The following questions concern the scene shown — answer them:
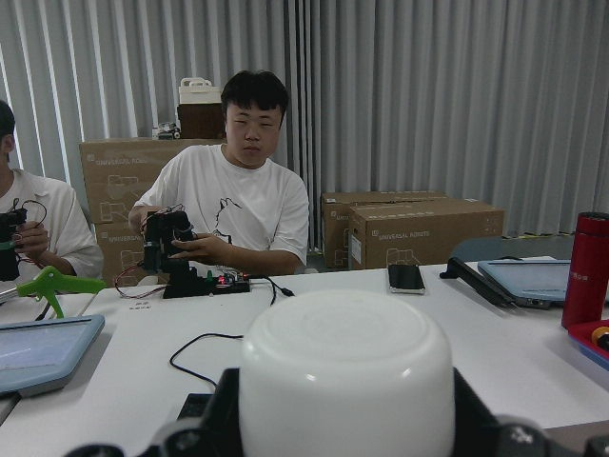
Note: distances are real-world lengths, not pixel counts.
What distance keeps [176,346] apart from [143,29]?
270.3 cm

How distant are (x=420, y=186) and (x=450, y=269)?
2502mm

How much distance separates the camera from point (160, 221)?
1.063 metres

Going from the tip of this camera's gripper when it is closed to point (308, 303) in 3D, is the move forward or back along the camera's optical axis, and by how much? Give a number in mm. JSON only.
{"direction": "back", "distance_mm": 24}

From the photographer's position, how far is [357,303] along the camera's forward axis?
5.36 inches

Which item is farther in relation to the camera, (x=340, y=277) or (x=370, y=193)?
(x=370, y=193)

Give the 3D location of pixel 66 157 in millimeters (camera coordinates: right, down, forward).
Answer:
(-1616, -477, 2971)

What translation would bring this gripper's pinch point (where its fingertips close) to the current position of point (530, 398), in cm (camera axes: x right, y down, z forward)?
(31.7, 19.2, 48.8)

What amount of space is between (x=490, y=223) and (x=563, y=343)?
211.8 centimetres

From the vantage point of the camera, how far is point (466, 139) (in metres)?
3.439

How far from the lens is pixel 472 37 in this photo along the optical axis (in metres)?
3.259

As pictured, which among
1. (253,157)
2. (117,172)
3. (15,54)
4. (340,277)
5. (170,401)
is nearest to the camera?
(170,401)

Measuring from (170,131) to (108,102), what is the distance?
59.2 cm

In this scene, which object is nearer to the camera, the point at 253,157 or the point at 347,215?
the point at 253,157

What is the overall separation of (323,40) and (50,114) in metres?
1.897

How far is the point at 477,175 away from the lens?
3529 mm

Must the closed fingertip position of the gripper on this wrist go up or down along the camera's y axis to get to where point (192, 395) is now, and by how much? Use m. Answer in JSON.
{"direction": "down", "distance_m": 0.178}

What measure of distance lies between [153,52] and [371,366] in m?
3.239

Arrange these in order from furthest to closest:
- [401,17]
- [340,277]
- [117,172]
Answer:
[401,17]
[117,172]
[340,277]

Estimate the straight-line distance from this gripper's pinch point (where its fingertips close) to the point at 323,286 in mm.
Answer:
898

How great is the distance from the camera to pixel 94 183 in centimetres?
261.6

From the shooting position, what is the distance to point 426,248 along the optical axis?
2736 millimetres

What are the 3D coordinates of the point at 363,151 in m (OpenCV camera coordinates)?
(0.435, -0.580, 3.348)

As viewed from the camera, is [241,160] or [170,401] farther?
[241,160]

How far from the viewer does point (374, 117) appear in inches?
130.41

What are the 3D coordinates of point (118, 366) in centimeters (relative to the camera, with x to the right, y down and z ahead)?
(-31.8, 23.3, 74.7)

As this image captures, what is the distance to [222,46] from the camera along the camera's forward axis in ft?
9.827
